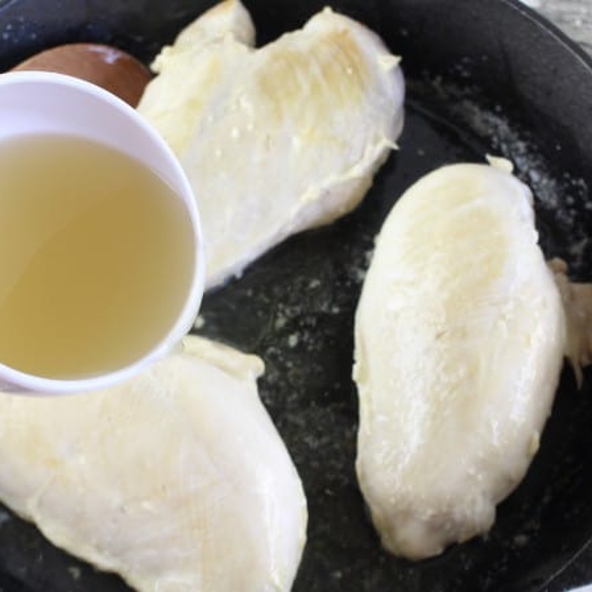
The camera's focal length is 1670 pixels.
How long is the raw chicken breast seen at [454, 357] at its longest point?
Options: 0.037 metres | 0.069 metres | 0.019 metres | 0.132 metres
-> 0.132 metres
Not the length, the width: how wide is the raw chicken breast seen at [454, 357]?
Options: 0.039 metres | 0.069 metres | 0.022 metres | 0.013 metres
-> 0.069 metres
